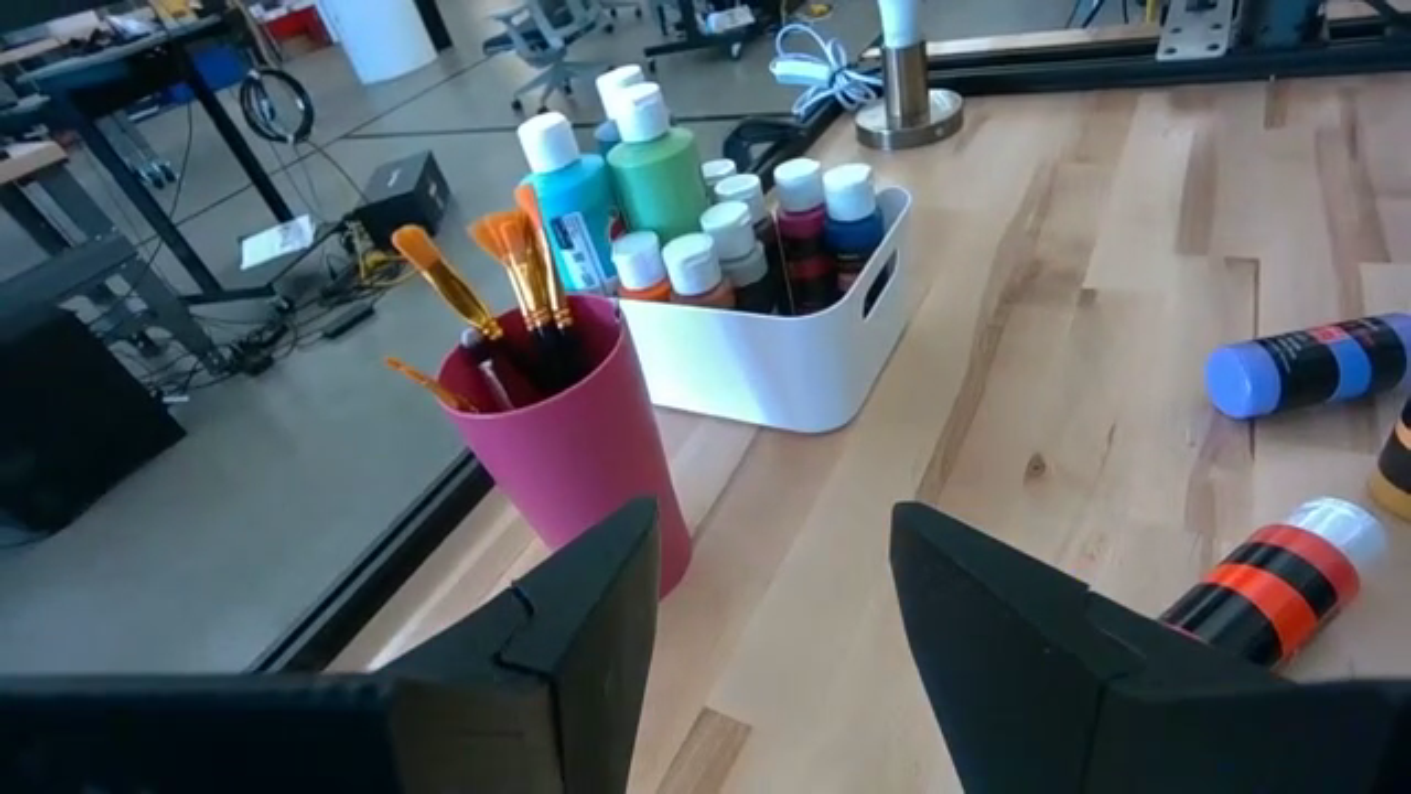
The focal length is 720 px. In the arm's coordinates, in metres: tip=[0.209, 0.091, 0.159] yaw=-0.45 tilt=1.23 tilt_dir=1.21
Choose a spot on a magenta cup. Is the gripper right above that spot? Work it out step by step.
Magenta cup: at (569, 453)
Where the gripper would land: below the picture
Offset right in the picture ≈ -0.083 m
Offset up in the picture ≈ 0.115 m
Picture right, in the arm's axes = (cos(yaw), sin(yaw)) = (cos(-0.45), sin(-0.45)) = (0.900, -0.435)
Picture up, in the arm's axes = (-sin(yaw), cos(yaw)) = (0.435, 0.900)
Move = offset right × picture right + offset up × picture up = -0.083 × (0.900, -0.435) + 0.115 × (0.435, 0.900) = (-0.025, 0.140) m
Goal = tip + move = (0.209, 0.091) + (-0.025, 0.140) = (0.184, 0.231) m
Distance to move = √((-0.025)² + 0.140²) = 0.142 m
Lined up (within 0.02 m)? 0.142 ≥ 0.02, so no
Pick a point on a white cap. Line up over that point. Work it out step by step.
White cap: at (849, 195)
Where the gripper would land: below the picture
Offset right in the picture ≈ 0.040 m
Offset up in the picture ≈ 0.262 m
Picture right, in the arm's axes = (cos(yaw), sin(yaw)) = (cos(-0.45), sin(-0.45)) = (0.900, -0.435)
Picture up, in the arm's axes = (-sin(yaw), cos(yaw)) = (0.435, 0.900)
Move = offset right × picture right + offset up × picture up = 0.040 × (0.900, -0.435) + 0.262 × (0.435, 0.900) = (0.150, 0.218) m
Goal = tip + move = (0.209, 0.091) + (0.150, 0.218) = (0.359, 0.309) m
Distance to move = √(0.150² + 0.218²) = 0.265 m
Already lined up (within 0.02 m)? 0.265 ≥ 0.02, so no
